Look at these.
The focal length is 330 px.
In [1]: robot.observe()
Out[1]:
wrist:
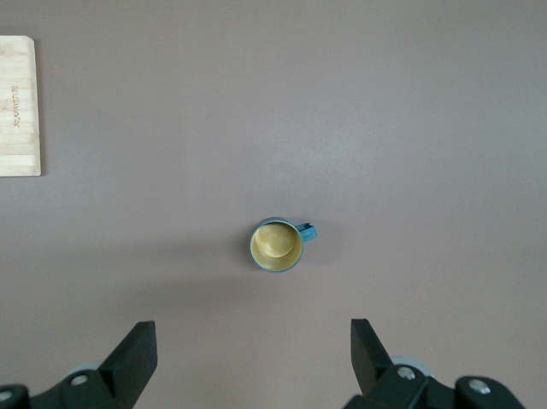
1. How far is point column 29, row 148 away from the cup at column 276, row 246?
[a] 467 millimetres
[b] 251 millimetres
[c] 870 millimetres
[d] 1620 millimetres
[a]
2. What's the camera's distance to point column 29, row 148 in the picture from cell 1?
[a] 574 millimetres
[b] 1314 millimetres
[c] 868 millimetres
[a]
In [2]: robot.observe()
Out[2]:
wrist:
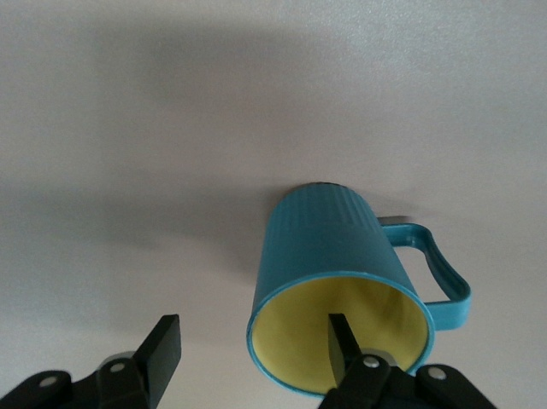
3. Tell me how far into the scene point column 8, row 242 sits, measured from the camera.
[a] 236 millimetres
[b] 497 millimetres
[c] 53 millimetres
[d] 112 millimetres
[a]
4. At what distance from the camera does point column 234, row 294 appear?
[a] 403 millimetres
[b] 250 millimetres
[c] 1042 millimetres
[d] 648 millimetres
[b]
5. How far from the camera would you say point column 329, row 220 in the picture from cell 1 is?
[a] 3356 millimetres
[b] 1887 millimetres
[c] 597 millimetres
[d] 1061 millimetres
[c]
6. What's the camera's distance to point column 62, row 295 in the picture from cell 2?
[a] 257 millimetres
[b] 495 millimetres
[a]
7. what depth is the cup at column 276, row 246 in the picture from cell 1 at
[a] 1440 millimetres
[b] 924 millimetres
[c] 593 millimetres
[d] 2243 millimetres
[c]
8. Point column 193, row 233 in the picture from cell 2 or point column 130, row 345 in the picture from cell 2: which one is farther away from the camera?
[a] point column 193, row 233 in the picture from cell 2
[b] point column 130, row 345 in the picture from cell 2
[b]
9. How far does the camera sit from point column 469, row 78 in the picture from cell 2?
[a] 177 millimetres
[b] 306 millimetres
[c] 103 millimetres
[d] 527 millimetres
[a]
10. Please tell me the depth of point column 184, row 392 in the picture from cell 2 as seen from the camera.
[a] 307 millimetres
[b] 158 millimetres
[a]
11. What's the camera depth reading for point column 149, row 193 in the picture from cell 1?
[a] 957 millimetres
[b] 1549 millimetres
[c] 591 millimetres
[c]
